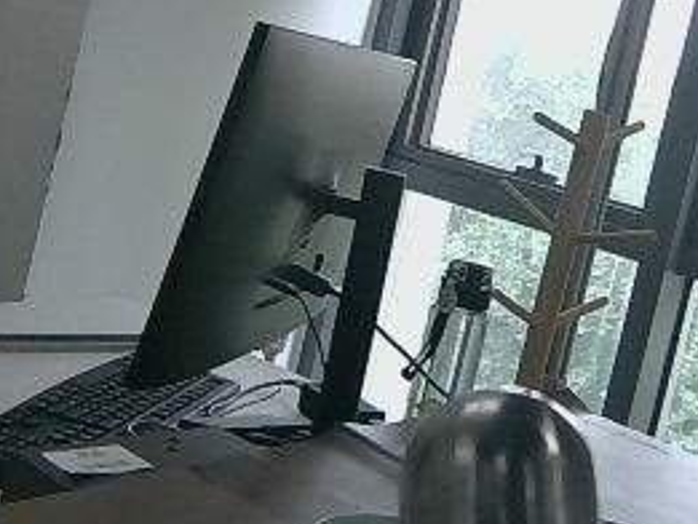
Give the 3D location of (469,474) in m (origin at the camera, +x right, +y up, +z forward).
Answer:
(0.015, -0.026, 0.157)

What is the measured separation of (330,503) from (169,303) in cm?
20.7

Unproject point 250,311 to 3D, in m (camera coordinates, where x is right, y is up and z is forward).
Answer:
(-0.094, -0.046, 1.212)

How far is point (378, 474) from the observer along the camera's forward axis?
1085 mm

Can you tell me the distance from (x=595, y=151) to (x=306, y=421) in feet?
1.685

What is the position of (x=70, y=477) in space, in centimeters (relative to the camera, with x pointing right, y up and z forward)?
(-22.1, -17.0, 103.2)

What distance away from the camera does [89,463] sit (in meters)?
1.064

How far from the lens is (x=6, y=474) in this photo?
1.059 meters

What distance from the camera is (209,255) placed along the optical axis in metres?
1.074

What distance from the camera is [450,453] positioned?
6.28 inches

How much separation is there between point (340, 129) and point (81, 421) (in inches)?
15.51

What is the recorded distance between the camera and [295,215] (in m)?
1.234

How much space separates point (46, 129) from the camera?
2.473 meters

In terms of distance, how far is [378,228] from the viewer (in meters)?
1.259

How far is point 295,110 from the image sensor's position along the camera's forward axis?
113.5 cm
